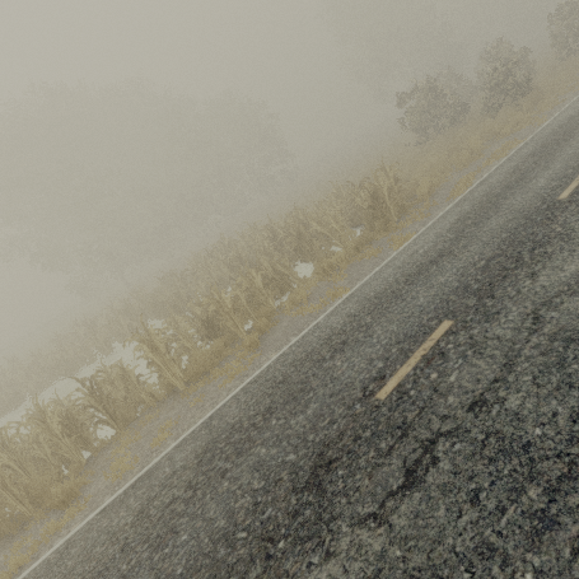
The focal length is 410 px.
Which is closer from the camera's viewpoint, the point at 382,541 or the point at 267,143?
the point at 382,541

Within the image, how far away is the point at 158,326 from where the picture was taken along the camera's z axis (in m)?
21.1

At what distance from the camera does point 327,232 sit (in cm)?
1467

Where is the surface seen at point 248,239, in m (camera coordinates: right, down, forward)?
(-1.94, -2.42, 19.99)

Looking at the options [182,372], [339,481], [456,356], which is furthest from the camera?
[182,372]

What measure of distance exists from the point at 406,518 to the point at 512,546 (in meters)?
0.93

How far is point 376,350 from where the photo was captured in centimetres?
661

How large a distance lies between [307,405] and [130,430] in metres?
5.61

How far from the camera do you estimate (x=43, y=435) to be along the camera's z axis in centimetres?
993

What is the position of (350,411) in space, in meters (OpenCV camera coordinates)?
(0.85, 1.68, 5.57)

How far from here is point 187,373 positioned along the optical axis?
10.4m

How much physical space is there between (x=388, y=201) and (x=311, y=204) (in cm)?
1263

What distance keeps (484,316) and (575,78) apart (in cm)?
2026

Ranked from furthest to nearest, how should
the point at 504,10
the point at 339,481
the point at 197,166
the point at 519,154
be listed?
the point at 504,10 → the point at 197,166 → the point at 519,154 → the point at 339,481

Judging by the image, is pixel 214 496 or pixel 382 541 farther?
pixel 214 496

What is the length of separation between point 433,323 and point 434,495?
3.06 metres

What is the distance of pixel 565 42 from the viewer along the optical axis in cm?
2280

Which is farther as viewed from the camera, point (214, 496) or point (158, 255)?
point (158, 255)

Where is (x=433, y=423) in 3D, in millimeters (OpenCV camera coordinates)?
(1659, 1534, 4597)

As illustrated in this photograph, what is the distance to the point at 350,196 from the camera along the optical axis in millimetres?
16335

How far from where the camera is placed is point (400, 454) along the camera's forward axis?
14.6 ft
